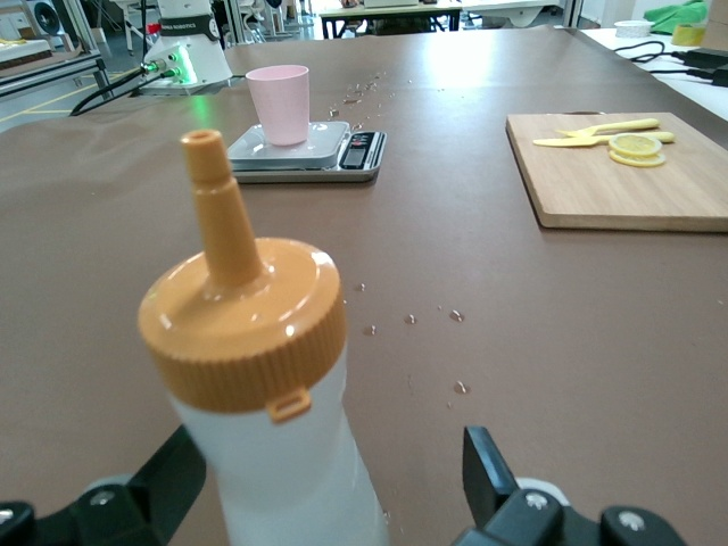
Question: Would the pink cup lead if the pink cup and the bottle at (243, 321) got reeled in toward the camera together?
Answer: no

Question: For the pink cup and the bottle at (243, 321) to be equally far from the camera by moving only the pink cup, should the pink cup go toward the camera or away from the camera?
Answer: toward the camera

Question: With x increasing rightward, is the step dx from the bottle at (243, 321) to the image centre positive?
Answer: yes

